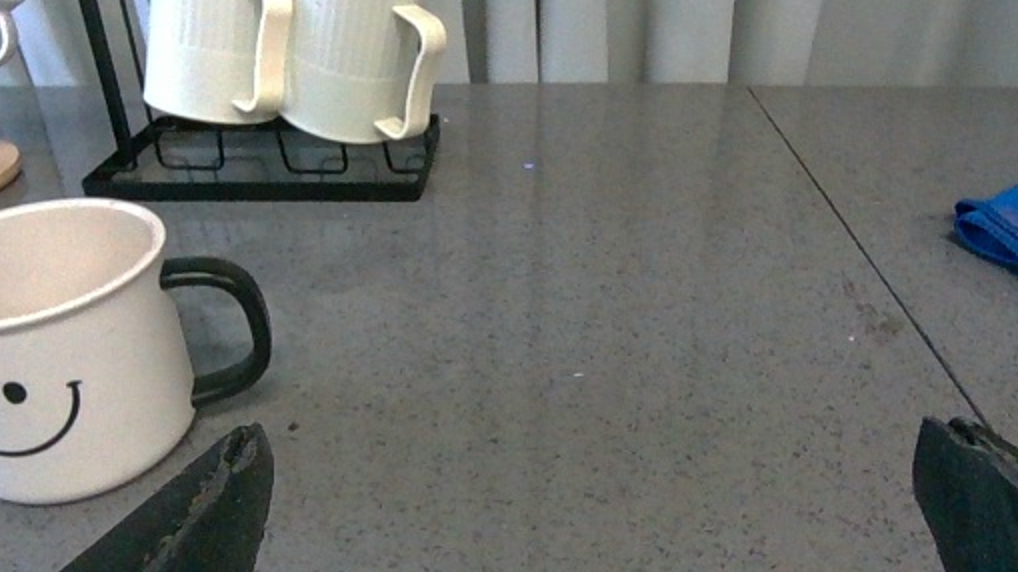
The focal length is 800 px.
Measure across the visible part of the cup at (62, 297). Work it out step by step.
Real size ~ 11.7 cm
Edges: (9, 208), (160, 460)
Apparent size = sqrt((160 - 9)**2 + (460 - 208)**2) = 294 px
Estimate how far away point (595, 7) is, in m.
0.708
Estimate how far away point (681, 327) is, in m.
0.391
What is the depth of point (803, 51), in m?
0.722
